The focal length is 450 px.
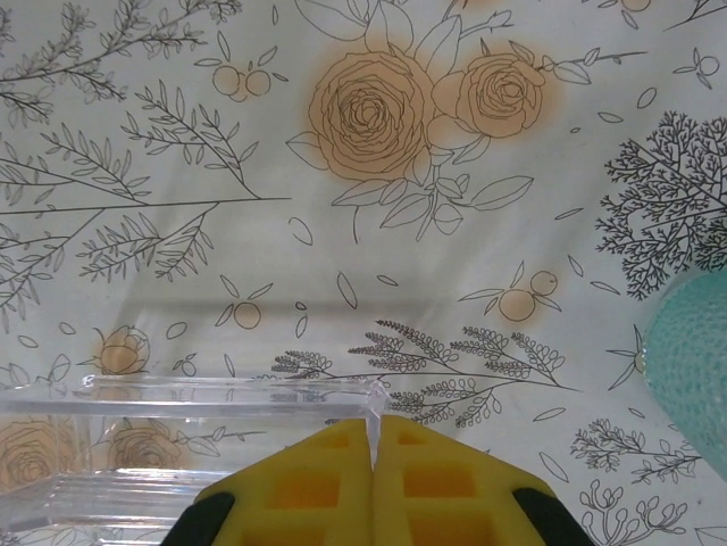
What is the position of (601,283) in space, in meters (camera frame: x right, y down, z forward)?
(0.076, 0.004, 0.143)

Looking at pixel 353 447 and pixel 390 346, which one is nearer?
pixel 353 447

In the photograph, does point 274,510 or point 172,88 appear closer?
point 274,510

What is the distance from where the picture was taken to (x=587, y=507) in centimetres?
15.0

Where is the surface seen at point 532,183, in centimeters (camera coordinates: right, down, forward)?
(5.3, -2.8, 14.1)

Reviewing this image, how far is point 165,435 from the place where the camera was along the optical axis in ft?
0.509

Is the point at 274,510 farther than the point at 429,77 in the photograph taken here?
No

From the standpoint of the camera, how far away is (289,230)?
0.147m

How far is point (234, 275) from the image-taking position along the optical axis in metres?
0.149

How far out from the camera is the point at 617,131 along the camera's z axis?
13.9 cm

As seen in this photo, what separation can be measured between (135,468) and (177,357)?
4.4 centimetres

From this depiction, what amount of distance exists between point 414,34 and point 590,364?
0.396ft

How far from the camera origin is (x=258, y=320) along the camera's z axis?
0.493 feet

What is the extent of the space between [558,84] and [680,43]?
0.039 m

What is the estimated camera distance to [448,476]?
7.0 centimetres

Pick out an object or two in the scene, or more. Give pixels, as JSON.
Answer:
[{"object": "clear box", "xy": [170, 444]}]

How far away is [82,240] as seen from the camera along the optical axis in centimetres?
15.1

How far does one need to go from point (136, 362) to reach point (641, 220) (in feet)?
0.575
